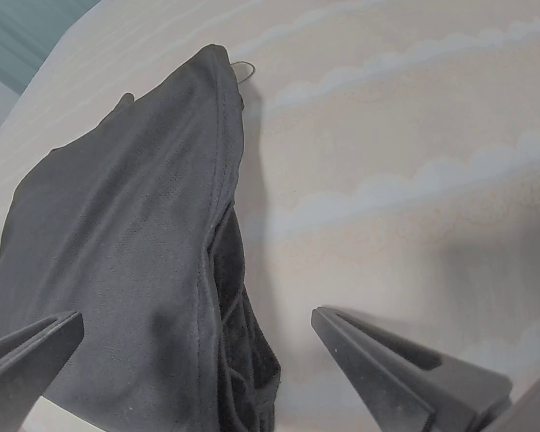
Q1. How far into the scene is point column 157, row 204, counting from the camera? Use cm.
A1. about 13.1 centimeters

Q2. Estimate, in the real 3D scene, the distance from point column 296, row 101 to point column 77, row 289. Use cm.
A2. about 17.9 centimeters

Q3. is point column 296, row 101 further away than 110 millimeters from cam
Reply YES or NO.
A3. YES

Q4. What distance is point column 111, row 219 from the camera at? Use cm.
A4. about 13.6 centimeters

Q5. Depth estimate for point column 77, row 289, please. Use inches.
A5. about 4.8 inches

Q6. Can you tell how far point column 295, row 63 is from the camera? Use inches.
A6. about 6.2 inches

